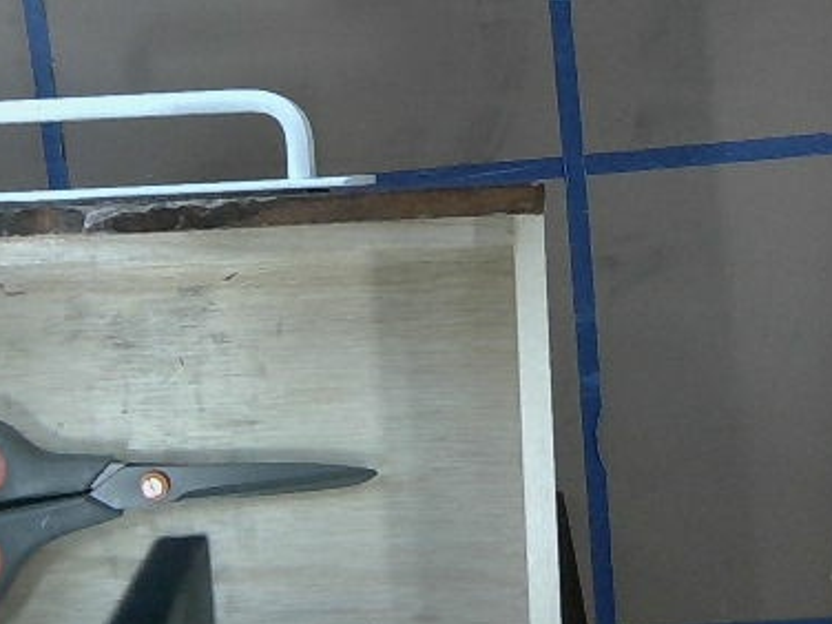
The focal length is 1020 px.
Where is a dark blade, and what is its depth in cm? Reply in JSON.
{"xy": [133, 485], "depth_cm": 37.8}
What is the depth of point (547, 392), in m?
0.327
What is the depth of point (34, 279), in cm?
38.3
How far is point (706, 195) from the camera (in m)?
0.479
